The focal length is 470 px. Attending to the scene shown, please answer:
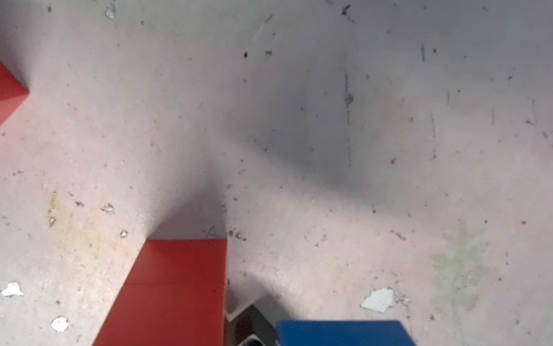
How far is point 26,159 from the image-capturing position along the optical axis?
16.6 cm

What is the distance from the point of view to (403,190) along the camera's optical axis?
0.182m

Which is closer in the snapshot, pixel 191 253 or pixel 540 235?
pixel 191 253

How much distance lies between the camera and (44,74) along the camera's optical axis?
0.526 feet

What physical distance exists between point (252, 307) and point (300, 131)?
65mm

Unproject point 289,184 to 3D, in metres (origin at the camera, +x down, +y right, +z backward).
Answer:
(0.005, 0.004, -0.178)

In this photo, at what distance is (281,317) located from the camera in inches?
7.45

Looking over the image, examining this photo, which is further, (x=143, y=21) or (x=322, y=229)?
(x=322, y=229)

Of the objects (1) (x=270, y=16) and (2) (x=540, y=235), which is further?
(2) (x=540, y=235)

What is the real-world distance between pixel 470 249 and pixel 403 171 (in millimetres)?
39

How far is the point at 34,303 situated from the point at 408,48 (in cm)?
16.9

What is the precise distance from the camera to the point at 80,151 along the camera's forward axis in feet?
0.549

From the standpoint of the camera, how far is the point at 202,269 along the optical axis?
153 mm

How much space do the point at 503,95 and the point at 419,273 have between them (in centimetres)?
6.6

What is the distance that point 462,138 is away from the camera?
0.180 meters

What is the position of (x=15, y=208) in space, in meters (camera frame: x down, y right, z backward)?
(0.013, -0.102, -0.170)

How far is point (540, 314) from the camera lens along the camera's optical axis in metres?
0.199

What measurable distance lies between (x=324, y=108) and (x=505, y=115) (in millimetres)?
62

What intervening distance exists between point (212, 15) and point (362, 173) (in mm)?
75

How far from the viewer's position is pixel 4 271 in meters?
0.175

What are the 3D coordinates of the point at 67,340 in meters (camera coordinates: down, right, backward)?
(0.066, -0.089, -0.183)
